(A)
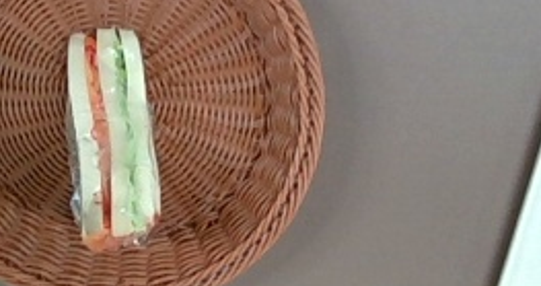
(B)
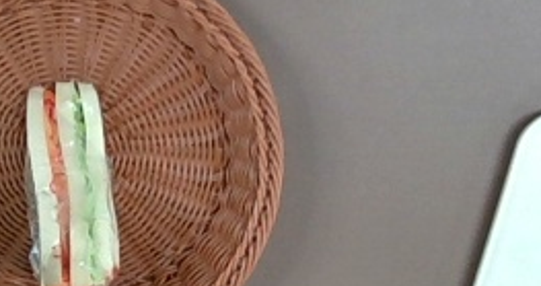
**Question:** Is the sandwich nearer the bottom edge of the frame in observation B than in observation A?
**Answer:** yes

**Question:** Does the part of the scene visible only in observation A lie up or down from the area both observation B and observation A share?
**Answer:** down

